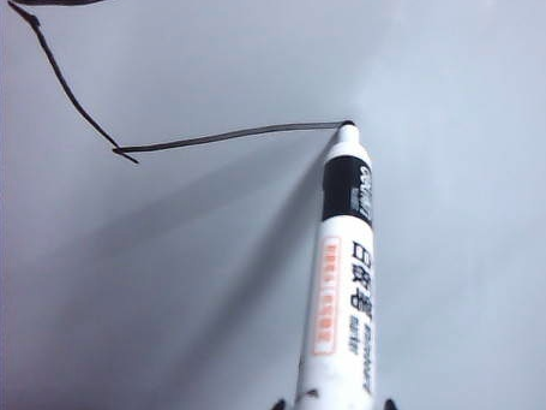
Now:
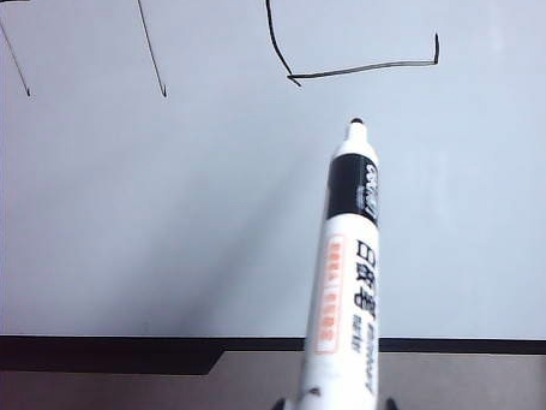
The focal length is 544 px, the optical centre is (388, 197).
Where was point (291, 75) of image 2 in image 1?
[116, 147]
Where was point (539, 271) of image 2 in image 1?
[539, 378]
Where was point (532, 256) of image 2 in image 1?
[528, 363]
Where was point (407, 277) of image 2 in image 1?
hidden
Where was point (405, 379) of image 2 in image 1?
hidden
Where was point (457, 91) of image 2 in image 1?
[391, 165]
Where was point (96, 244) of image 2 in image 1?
out of view
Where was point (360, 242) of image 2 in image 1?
moved
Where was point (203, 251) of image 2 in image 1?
[76, 358]
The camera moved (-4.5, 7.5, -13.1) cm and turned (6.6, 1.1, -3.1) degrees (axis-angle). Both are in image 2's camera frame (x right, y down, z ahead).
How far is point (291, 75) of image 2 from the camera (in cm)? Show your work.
Same point in image 1: (116, 147)
Lens distortion: small
Corrected for the turn = (116, 147) rotated by (-6.6, -1.1, 3.1) degrees = (106, 195)
Parallax in x = 106 - 291 = -185 px
Pixels from centre = 106 - 388 = -282 px
Depth = (focal length · move right - pixels from centre · move ahead) / parallax = (544 · (-4.5) - (-282) · (-13.1)) / (-185) = (-2448 - 3694.2) / (-185) = -6142.2 / (-185) = 33.2 cm
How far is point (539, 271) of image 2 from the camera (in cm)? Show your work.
Same point in image 1: (539, 378)
Lens distortion: small
Corrected for the turn = (539, 378) rotated by (-6.6, -1.1, 3.1) degrees = (523, 458)
Parallax in y = 458 - 271 = 187 px
Pixels from centre = 458 - 197 = 261 px
Depth = (focal length · move down - pixels from centre · move ahead) / parallax = (544 · 7.5 - 261 · (-13.1)) / 187 = (4080 - (-3419.1)) / 187 = 7499.1 / 187 = 40.1 cm
